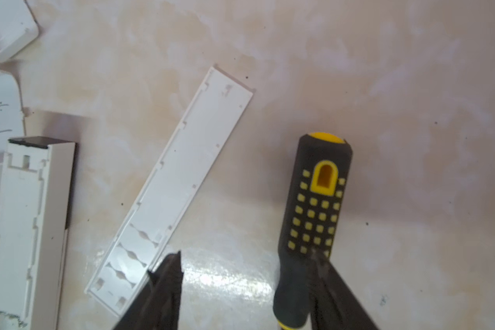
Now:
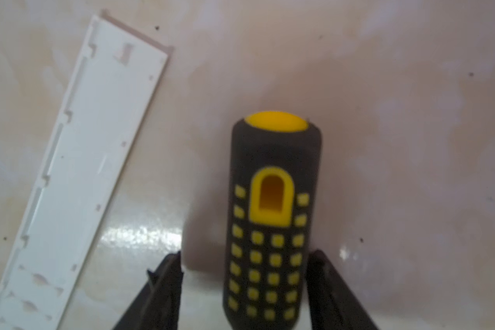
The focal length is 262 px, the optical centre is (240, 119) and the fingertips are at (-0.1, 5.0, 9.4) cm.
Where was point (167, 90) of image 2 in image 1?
[248, 115]
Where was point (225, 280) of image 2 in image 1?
[283, 231]
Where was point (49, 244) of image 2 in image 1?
[154, 209]
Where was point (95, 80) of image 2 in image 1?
[205, 104]
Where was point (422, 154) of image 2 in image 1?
[406, 168]
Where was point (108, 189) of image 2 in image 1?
[203, 174]
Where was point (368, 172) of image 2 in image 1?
[372, 177]
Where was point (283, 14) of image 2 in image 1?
[324, 77]
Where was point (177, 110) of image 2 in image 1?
[253, 127]
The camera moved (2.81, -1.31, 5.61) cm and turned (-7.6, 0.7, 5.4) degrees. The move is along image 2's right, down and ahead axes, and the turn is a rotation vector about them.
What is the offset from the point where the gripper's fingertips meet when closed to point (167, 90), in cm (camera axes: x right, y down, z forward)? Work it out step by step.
In image 1: (248, 115)
Lens distortion: small
Without the rotation = (248, 115) rotated by (7.6, -0.7, -5.4) degrees = (243, 79)
Parallax in x = 243 - 167 = 76 px
Pixels from centre = 243 - 240 = 3 px
Depth = (focal length × move right - pixels from centre × move ahead) / parallax = (262 × 2.81 - 3 × 5.61) / 76 = (736.22 - 16.83) / 76 = 719.39 / 76 = 9.5 cm
Right of the camera = (x - centre x) × depth / focal length = (167 - 240) × 9.5 / 262 = -2.6 cm
Down from the camera = (y - centre y) × depth / focal length = (90 - 119) × 9.5 / 262 = -1.1 cm
Offset = (right, down, depth) - fingertips = (-2.6, -1.1, 9.5) - (-0.1, 5.0, 9.4) = (-2.5, -6.1, 0.1) cm
Between the fingers? no
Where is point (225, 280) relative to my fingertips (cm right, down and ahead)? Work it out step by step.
In image 1: (283, 231)
Lens distortion: small
Without the rotation = (283, 231) rotated by (7.6, -0.7, -5.4) degrees = (286, 188)
Parallax in y = 188 - 280 = -92 px
Pixels from centre = 188 - 119 = 69 px
Depth = (focal length × move down - pixels from centre × move ahead) / parallax = (262 × (-1.31) - 69 × 5.61) / (-92) = (-343.22 - 387.09) / (-92) = -730.31 / (-92) = 7.9 cm
Right of the camera ≈ -0.5 cm
Down from the camera ≈ 4.6 cm
Offset = (right, down, depth) - fingertips = (-0.5, 4.6, 7.9) - (-0.1, 5.0, 9.4) = (-0.4, -0.4, -1.5) cm
Between the fingers? maybe
